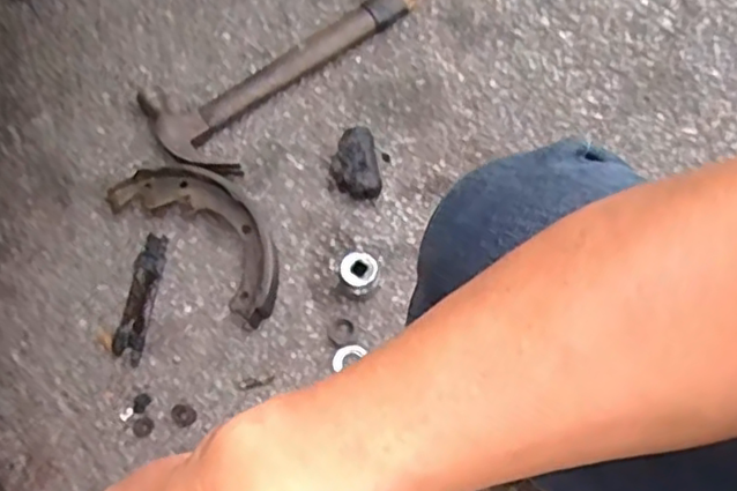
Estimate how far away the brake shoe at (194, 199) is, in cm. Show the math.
Edges: (115, 184), (270, 315)
Real size across the line of sight ≈ 20.2 cm
Size in the image = sqrt((270 - 115)^2 + (315 - 184)^2) = 203 px
Focal length ≈ 750 px
Distance from the camera = focal length * real size / size in the image = 750 * 20.2 / 203 = 74.6 cm
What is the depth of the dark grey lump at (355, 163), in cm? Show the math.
Edges: (349, 128), (363, 200)
Real size across the line of sight ≈ 7.5 cm
Size in the image = sqrt((363 - 349)^2 + (200 - 128)^2) = 73 px
Distance from the camera = focal length * real size / size in the image = 750 * 7.5 / 73 = 77.1 cm
